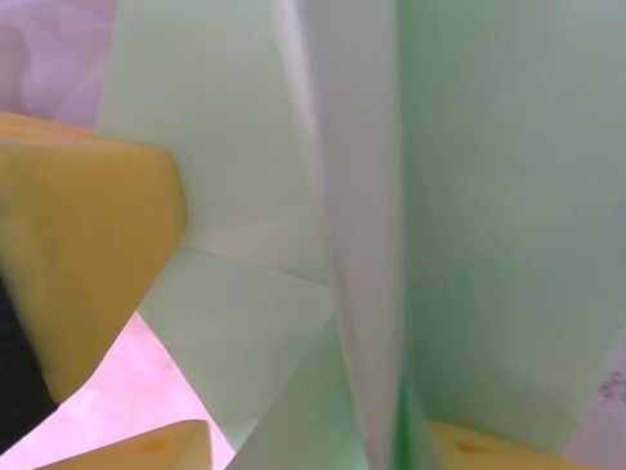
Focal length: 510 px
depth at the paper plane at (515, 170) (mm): 87
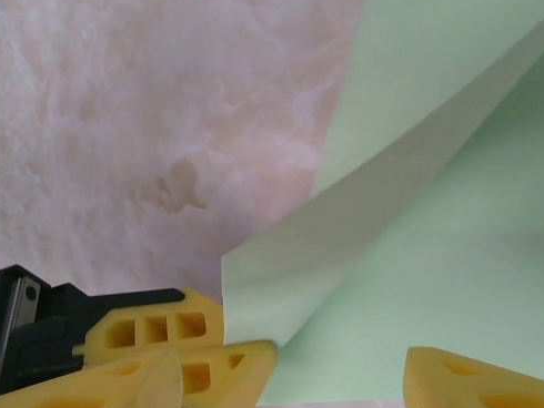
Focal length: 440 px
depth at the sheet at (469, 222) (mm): 127
